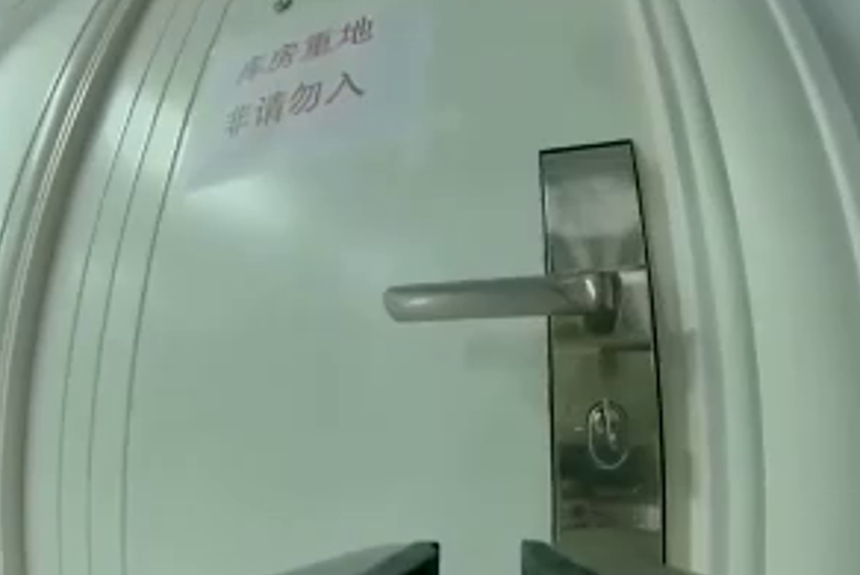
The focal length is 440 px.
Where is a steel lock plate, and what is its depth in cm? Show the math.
Pixel: (599, 361)
Endpoints: (548, 354), (654, 350)
Size in the image = √((654 - 548)² + (354 - 350)²) = 106 px
True size ≈ 6.6 cm
Depth = focal length × true size / size in the image = 440 × 6.6 / 106 = 27.4 cm
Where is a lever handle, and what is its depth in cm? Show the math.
Pixel: (496, 302)
Endpoints: (390, 288), (616, 301)
Size in the image = √((616 - 390)² + (301 - 288)²) = 226 px
True size ≈ 13.1 cm
Depth = focal length × true size / size in the image = 440 × 13.1 / 226 = 25.5 cm
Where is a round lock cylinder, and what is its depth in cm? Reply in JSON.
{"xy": [605, 431], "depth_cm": 26.2}
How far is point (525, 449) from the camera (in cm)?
27.8
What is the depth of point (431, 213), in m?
0.34
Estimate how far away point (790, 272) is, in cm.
21.5
